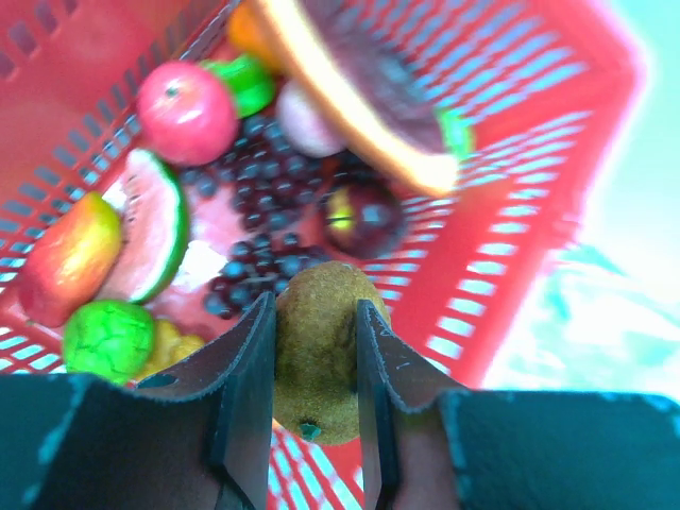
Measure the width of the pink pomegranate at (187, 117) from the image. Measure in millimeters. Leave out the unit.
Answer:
73
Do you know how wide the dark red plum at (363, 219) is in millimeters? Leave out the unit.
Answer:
72
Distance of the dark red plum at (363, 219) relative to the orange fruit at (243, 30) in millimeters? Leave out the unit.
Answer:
203
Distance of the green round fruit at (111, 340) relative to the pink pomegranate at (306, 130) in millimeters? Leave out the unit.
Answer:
228
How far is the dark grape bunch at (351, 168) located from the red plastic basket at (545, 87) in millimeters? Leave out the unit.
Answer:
182
